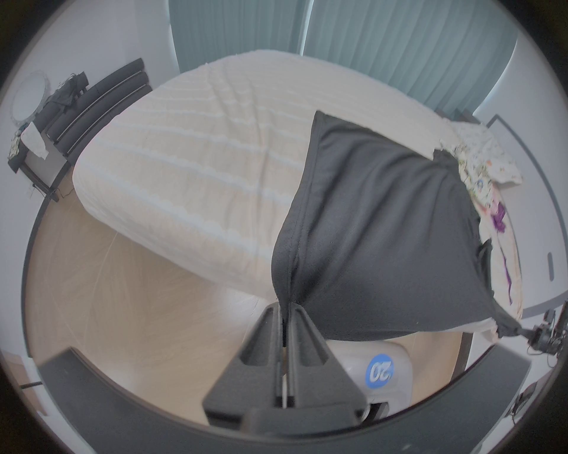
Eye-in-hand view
Q: Distance of point (150, 188) from the lens in millimeters? Roughly is fine.
A: 193 mm
Q: Estimate the distance between the camera and point (240, 89). (Unit: millimeters) Roughly is fine.
A: 346 mm
Q: camera to point (242, 236) distance pls
(Unit: millimeters) Roughly is fine.
A: 184 mm
